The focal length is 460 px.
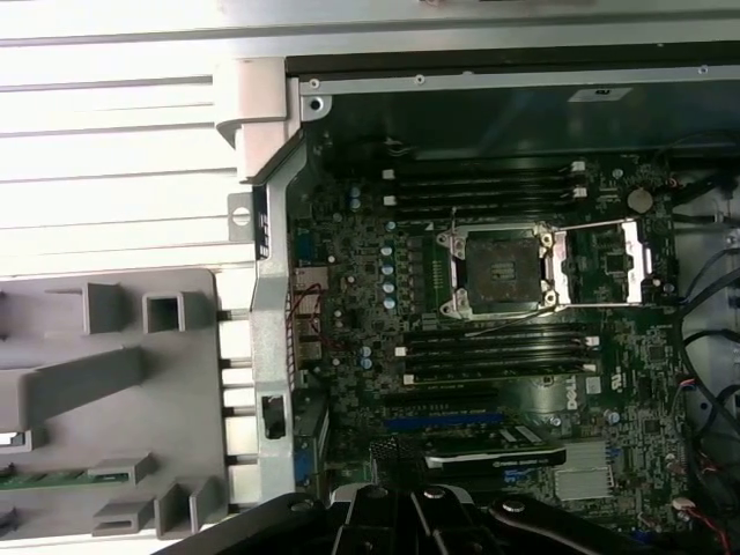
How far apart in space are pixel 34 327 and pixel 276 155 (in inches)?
11.48

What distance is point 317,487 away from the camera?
25.2 cm

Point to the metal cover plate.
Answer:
[607, 260]

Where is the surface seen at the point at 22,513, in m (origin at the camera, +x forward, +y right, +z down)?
(0.364, -0.277, 0.186)

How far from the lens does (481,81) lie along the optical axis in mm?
216

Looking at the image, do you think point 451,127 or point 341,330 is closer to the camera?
point 451,127

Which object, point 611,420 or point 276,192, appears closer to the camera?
point 276,192

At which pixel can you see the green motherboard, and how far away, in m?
(382, 348), 0.360 m

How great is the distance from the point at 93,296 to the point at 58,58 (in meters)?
0.212

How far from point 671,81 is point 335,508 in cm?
24.1

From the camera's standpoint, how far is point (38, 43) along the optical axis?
0.385 meters

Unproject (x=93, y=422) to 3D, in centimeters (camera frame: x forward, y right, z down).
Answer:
(36.8, -22.3, 11.4)

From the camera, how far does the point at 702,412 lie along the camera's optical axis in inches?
14.73

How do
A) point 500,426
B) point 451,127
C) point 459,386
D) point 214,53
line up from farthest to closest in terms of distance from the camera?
point 214,53 > point 459,386 > point 500,426 > point 451,127

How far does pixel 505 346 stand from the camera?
360 millimetres

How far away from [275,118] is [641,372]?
33.7cm

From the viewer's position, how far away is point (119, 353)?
0.344 meters

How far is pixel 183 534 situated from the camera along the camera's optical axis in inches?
13.06

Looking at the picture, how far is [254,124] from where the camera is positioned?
0.706ft
